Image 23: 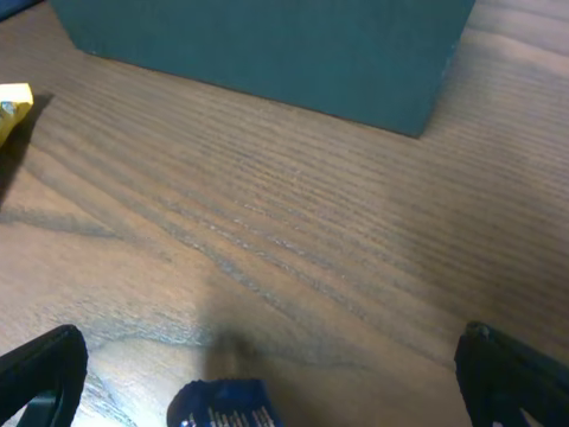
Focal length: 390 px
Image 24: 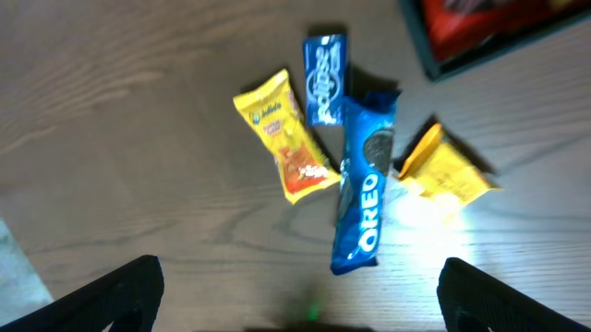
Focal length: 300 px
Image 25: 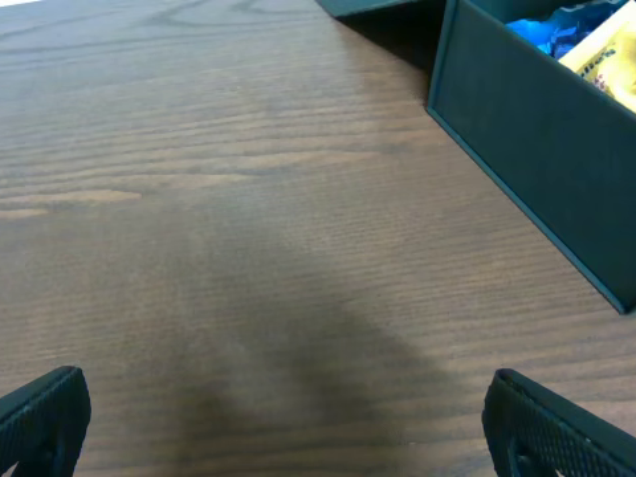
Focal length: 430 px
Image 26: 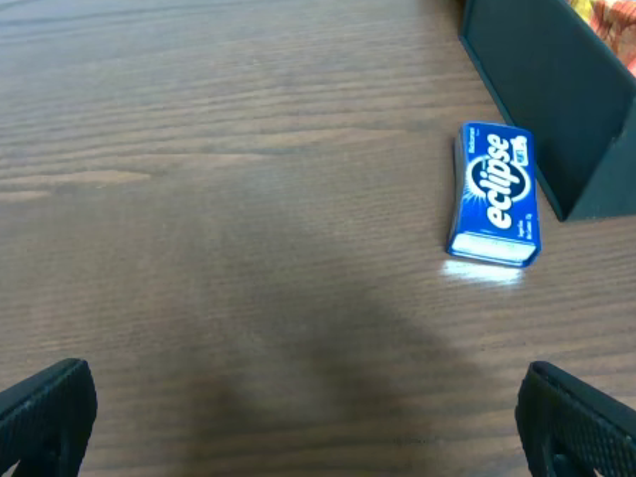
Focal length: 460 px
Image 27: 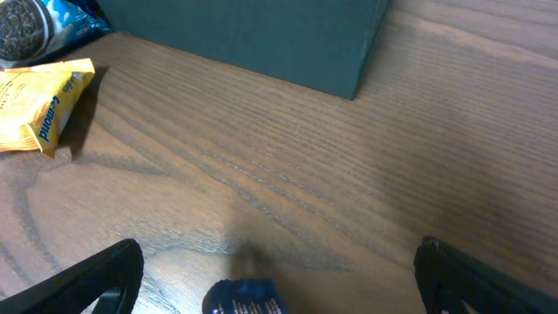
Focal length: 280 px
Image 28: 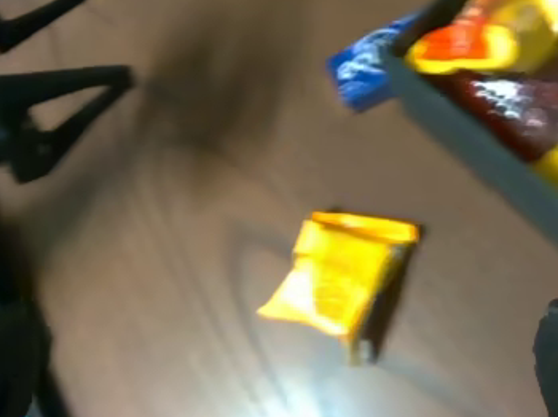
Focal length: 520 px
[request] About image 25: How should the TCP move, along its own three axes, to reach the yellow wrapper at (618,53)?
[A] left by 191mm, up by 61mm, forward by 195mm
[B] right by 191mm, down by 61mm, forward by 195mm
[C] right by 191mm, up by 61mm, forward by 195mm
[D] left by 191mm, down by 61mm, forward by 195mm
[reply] C
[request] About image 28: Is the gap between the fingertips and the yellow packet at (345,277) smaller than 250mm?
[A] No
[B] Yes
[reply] B
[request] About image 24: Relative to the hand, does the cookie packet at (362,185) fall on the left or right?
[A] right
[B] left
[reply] A
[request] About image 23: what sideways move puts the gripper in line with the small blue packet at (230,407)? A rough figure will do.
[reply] Left by 11mm
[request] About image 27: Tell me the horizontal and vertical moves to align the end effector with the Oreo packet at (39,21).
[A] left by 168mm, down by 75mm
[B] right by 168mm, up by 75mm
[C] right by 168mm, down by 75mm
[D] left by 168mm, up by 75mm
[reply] D
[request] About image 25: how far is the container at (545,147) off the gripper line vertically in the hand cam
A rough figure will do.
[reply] Up by 17mm
